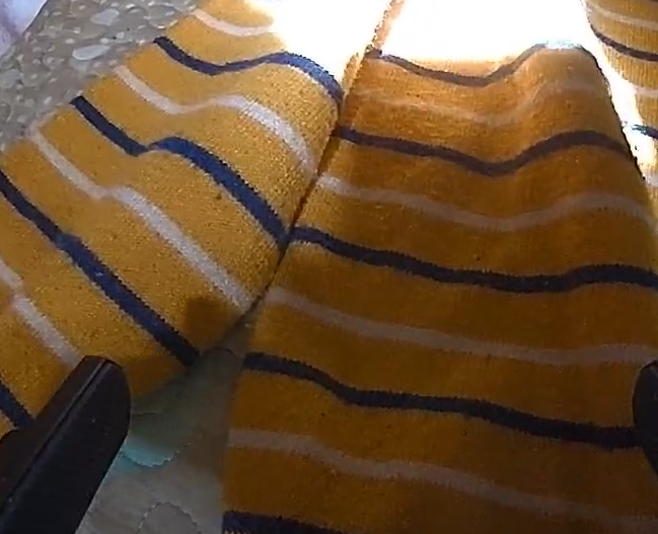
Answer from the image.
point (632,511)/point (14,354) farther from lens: point (14,354)
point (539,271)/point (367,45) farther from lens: point (367,45)
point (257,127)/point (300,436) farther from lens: point (257,127)
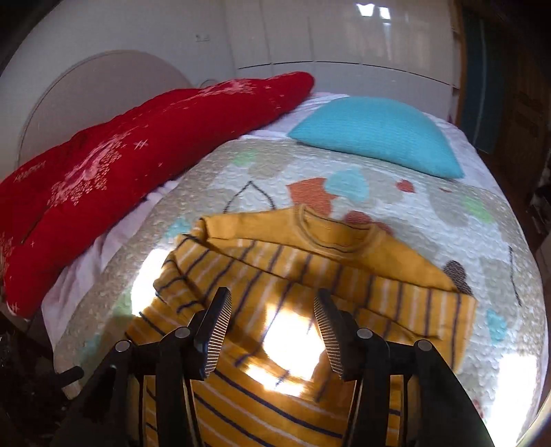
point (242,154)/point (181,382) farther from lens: point (242,154)
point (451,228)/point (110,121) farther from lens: point (110,121)
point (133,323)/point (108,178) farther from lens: point (108,178)
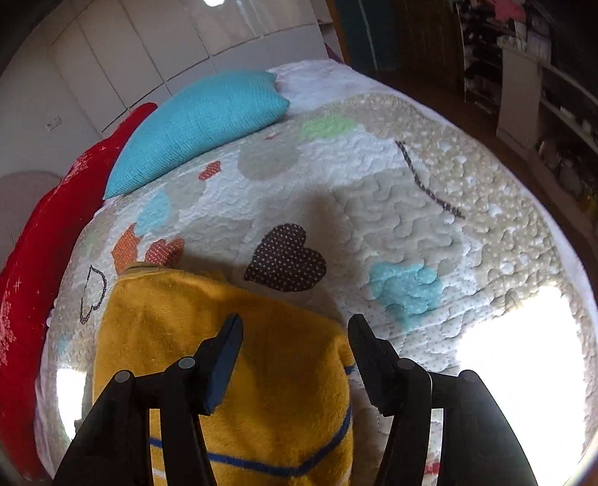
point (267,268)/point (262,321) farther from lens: point (267,268)
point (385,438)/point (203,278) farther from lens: point (203,278)
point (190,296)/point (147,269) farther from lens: point (147,269)
